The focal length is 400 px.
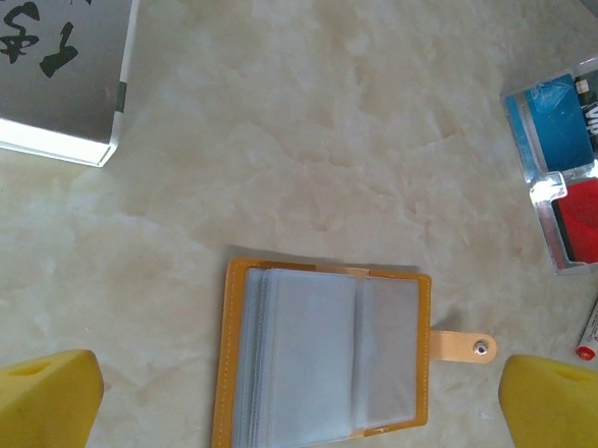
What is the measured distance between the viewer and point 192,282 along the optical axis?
0.201m

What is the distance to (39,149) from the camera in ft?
0.523

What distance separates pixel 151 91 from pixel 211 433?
17.4 cm

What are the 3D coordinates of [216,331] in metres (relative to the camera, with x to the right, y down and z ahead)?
(-0.043, 0.055, 0.206)

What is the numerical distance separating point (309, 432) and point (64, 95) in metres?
0.198

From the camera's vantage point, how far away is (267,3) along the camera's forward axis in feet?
0.792

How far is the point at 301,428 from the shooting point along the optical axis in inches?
8.45

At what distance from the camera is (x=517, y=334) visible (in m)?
0.366

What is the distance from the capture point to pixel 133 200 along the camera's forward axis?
18.8 centimetres

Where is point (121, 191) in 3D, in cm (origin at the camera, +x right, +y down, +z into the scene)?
(-8.3, -1.5, 18.6)

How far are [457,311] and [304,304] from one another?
0.523 ft

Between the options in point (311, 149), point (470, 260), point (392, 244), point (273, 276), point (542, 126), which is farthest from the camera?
point (542, 126)

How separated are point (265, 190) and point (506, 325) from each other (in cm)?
26.7

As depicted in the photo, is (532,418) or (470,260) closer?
(532,418)

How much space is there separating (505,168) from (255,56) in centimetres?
27.0

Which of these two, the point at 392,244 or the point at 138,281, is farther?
the point at 392,244

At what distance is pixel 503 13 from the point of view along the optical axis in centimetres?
40.4

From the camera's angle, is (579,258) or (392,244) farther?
(579,258)

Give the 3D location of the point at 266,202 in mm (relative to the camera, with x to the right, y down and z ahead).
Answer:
(-19, -12, 229)

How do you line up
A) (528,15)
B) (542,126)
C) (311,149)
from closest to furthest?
1. (311,149)
2. (542,126)
3. (528,15)

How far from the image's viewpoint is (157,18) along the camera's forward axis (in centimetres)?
20.2

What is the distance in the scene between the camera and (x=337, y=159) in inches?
10.30

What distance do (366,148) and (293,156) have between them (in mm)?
61
